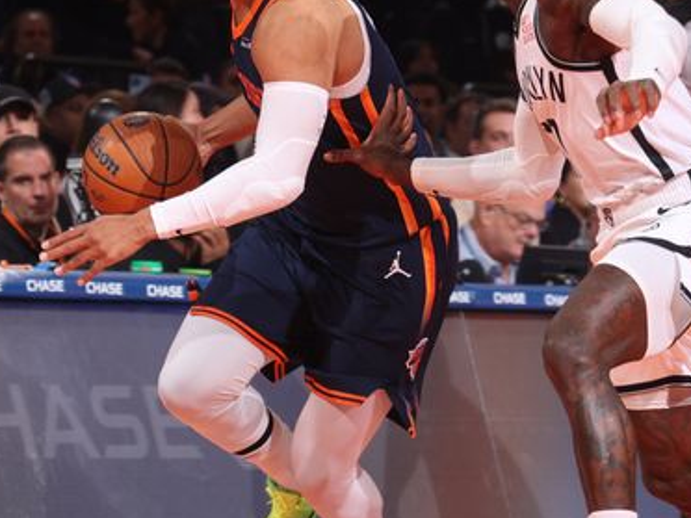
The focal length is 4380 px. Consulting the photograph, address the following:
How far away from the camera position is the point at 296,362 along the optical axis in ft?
41.1

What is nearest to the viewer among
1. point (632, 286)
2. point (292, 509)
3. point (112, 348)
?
point (632, 286)

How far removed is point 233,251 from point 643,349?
2.37 meters

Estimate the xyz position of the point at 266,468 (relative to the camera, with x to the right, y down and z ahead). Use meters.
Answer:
(-0.23, 0.61, 12.65)

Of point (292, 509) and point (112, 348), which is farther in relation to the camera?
point (112, 348)

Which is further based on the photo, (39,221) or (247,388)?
(39,221)

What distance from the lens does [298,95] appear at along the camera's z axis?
11.4 metres

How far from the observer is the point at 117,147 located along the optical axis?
1182 centimetres

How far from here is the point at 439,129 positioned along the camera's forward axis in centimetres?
2548

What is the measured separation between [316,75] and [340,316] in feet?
3.16

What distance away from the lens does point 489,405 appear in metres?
17.7

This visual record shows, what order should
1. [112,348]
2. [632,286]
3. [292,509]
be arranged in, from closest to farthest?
[632,286], [292,509], [112,348]

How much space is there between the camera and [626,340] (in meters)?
10.4

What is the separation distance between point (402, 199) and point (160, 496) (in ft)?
13.9

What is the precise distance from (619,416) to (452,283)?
8.54 feet

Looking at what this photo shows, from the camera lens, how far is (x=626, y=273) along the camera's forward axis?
1056cm

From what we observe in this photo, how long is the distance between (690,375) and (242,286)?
5.12 ft

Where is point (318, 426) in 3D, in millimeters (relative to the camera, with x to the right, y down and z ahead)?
(-75, 464, 12164)

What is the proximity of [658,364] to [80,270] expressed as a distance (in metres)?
5.52

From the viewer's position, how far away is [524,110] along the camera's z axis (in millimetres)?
11931

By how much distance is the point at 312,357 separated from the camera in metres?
12.3

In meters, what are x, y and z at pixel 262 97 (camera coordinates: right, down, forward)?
(-0.22, -0.43, 11.71)
